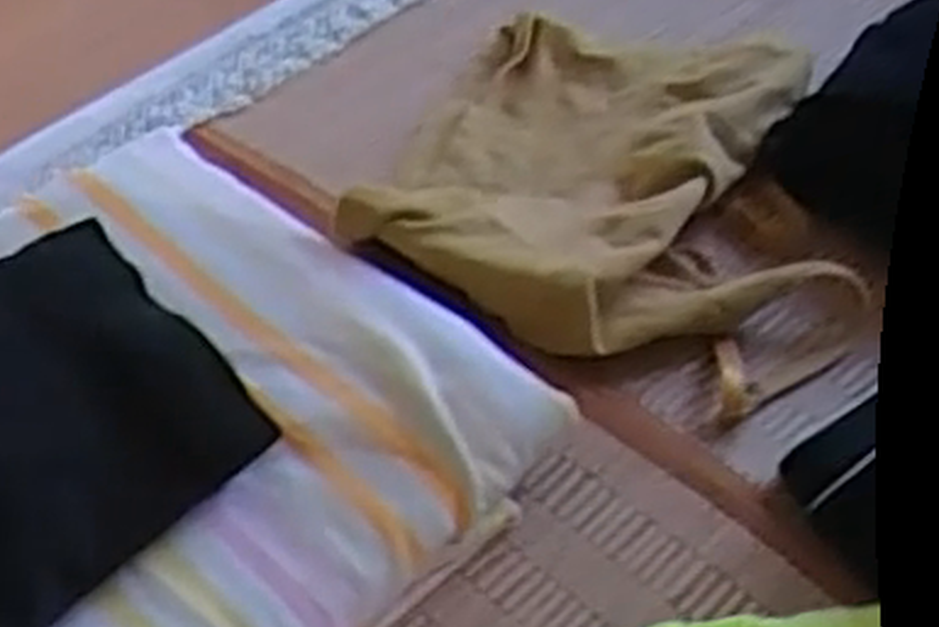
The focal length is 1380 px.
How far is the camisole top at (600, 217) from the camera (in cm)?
75.2
